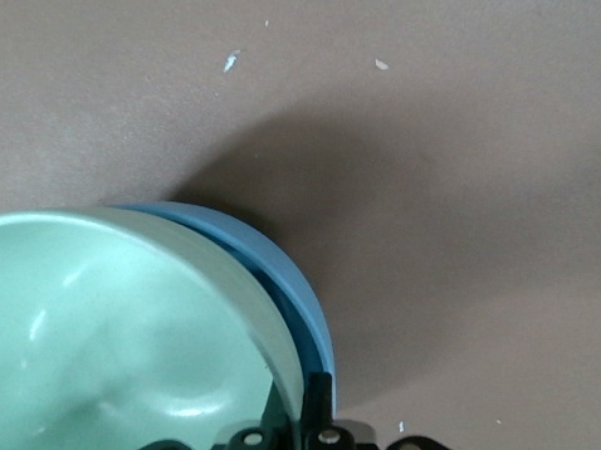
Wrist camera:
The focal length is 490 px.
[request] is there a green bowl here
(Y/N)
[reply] Y
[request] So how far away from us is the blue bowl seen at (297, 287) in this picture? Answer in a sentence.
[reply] The depth at the blue bowl seen at (297, 287) is 17.3 centimeters.
